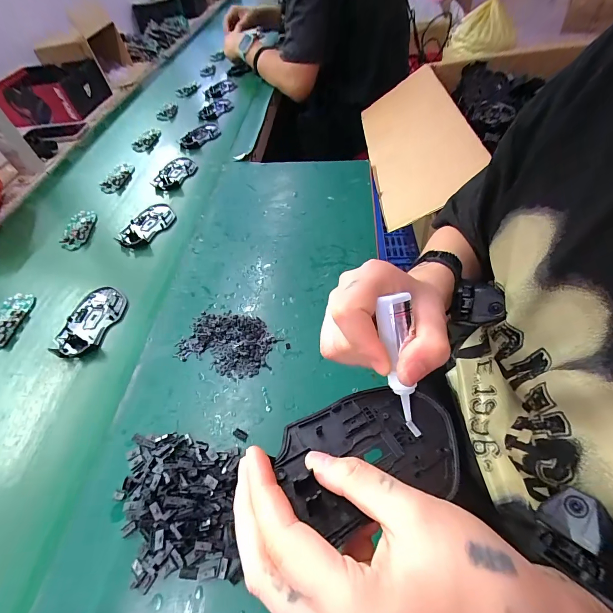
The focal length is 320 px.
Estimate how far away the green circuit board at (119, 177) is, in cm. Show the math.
Edges: (130, 165), (105, 193)
True size ≈ 7.9 cm
Size in pixels = √((130 - 105)² + (193 - 165)²) = 38 px
Distance from the camera = focal length · true size / size in pixels = 320 · 7.9 / 38 = 66.5 cm
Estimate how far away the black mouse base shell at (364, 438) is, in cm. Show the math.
Edges: (284, 492), (452, 421)
True size ≈ 10.7 cm
Size in pixels = √((452 - 284)² + (492 - 421)²) = 182 px
Distance from the camera = focal length · true size / size in pixels = 320 · 10.7 / 182 = 18.8 cm
